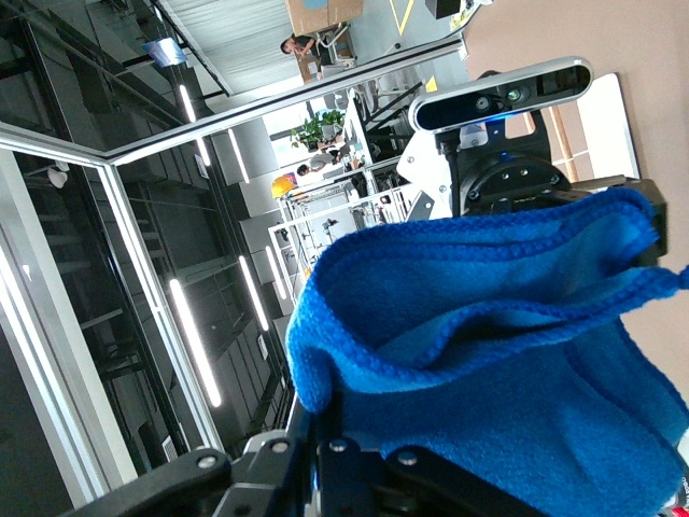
[request] Camera-to-point at (424, 350) range? Use centimeters. Roughly is fine.
[reply] 13 centimeters
[request] Camera-to-towel at (506, 377) range? Use centimeters. Roughly is fine.
[reply] 15 centimeters
[request] Camera-to-point at (557, 274) range? Use centimeters. Roughly is fine.
[reply] 14 centimeters
[request] Camera-to-point at (364, 267) range? Use centimeters. Roughly is fine.
[reply] 13 centimeters
[request] Camera-to-point at (460, 308) range? Use centimeters. Roughly is fine.
[reply] 14 centimeters
[request] Camera-to-point at (621, 306) range? Use centimeters. Roughly is fine.
[reply] 13 centimeters
[request] The point at (561, 425) is how far from the camera? Use centimeters. Roughly is fine.
[reply] 14 centimeters
[request] How far do you reckon the towel at (506, 377) is from the point at (557, 274)? Use centimeters. Roughly is fine.
[reply] 4 centimeters
